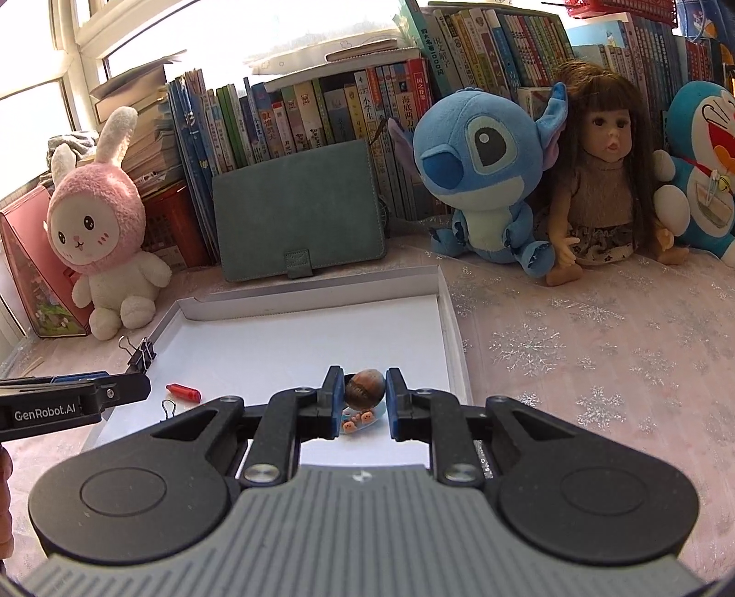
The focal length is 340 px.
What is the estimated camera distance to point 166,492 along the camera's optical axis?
0.148ft

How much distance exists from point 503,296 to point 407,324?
3.96 inches

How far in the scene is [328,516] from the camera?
0.148ft

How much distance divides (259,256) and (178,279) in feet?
0.546

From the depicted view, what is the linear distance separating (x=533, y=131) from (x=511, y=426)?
11.51 inches

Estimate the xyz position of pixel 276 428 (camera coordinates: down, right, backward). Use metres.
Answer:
(0.031, -0.020, -0.073)

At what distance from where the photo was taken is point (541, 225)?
1.075 ft

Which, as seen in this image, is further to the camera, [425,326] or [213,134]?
[213,134]

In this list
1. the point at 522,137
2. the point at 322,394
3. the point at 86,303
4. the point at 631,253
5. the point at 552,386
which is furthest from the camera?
the point at 86,303

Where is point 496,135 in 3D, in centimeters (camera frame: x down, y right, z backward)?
(-13.8, 11.8, -26.4)

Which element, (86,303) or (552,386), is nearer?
(552,386)

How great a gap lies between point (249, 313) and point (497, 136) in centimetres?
30.8

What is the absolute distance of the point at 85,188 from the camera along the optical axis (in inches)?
11.94

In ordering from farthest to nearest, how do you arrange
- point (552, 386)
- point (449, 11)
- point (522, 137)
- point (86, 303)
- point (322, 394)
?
1. point (86, 303)
2. point (449, 11)
3. point (522, 137)
4. point (552, 386)
5. point (322, 394)

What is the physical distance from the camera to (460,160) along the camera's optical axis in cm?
28.4

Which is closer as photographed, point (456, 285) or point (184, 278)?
point (456, 285)

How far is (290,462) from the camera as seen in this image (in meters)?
0.061

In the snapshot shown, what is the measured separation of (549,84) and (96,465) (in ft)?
1.851

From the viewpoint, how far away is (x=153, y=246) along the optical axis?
47.9 centimetres

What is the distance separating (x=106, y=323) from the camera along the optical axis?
375 mm

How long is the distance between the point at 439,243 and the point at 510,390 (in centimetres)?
20.3

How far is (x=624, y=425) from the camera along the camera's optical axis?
17.4 centimetres

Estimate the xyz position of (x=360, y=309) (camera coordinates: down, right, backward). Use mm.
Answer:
(17, -3, -334)
